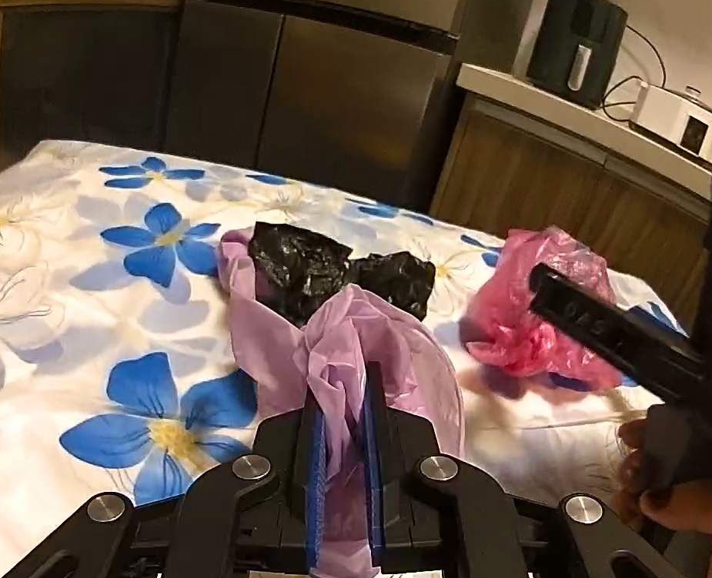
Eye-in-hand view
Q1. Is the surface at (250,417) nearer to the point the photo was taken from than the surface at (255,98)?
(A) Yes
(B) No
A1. A

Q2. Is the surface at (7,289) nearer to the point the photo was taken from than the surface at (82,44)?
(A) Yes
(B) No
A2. A

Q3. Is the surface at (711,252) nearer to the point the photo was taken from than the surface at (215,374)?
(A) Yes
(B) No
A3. A

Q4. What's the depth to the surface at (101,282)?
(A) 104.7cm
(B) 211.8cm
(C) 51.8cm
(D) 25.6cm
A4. D

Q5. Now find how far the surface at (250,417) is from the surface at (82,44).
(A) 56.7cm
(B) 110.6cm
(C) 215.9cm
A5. B

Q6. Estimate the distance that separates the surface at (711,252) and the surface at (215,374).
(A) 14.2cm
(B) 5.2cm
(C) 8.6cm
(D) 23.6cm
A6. D

